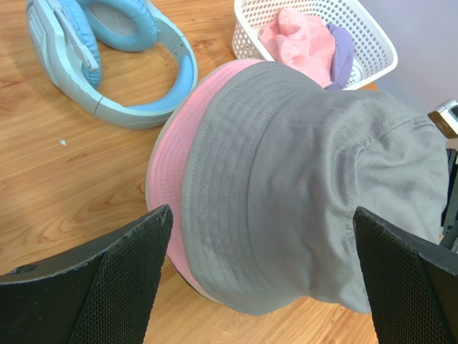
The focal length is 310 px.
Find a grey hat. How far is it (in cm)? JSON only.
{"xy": [307, 152], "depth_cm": 19.2}
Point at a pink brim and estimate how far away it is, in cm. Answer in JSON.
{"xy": [175, 140], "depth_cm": 24.1}
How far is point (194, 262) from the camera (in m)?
0.229
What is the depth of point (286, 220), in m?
0.199
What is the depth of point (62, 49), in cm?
33.8
